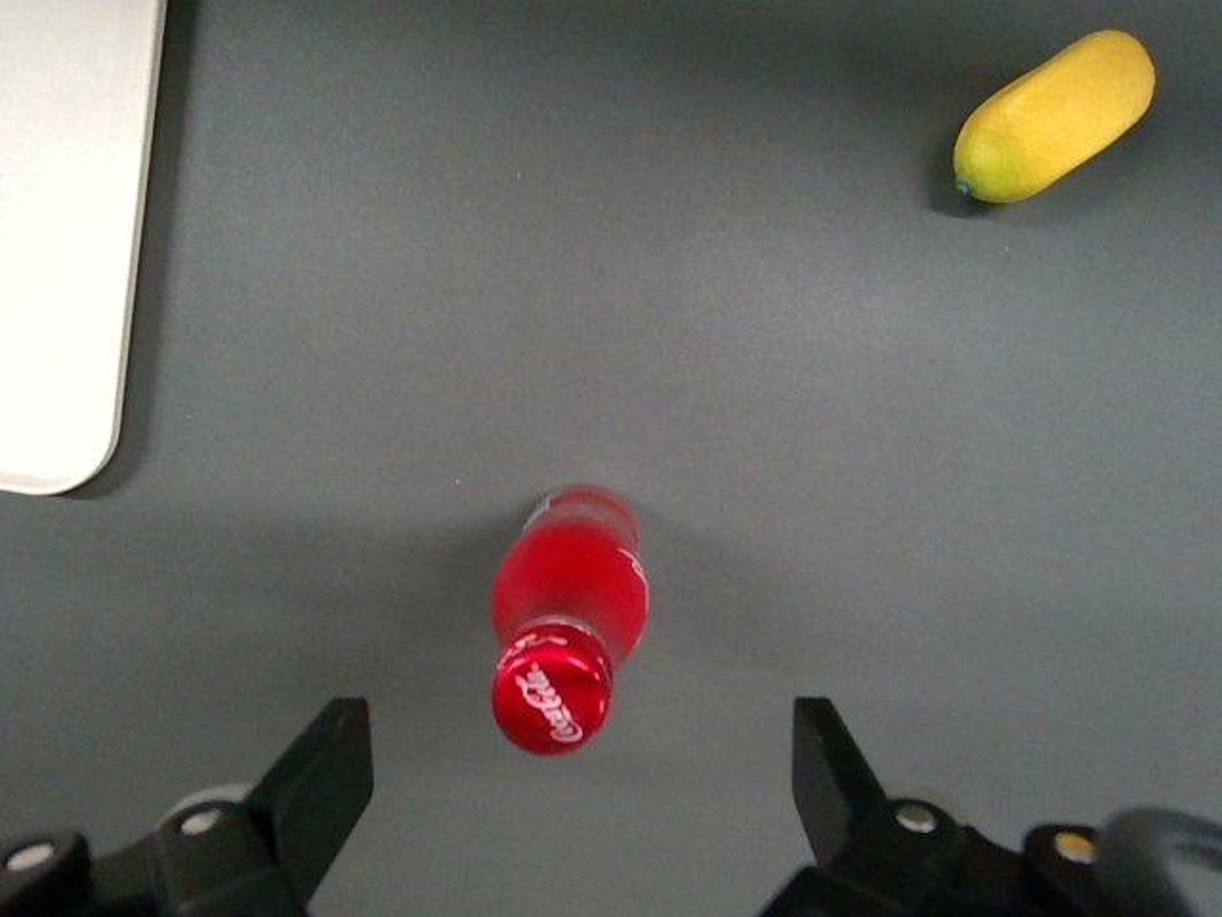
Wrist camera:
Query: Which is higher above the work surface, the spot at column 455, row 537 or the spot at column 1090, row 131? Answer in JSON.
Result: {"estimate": "spot at column 1090, row 131"}
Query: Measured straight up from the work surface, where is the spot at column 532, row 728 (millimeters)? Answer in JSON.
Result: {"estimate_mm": 184}
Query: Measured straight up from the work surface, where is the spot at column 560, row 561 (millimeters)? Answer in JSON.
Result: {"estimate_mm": 124}
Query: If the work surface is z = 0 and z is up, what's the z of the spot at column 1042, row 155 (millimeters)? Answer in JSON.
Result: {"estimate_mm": 42}
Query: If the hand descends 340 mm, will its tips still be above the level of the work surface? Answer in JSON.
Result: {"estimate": false}
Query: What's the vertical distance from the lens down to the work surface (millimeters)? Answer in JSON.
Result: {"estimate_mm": 343}
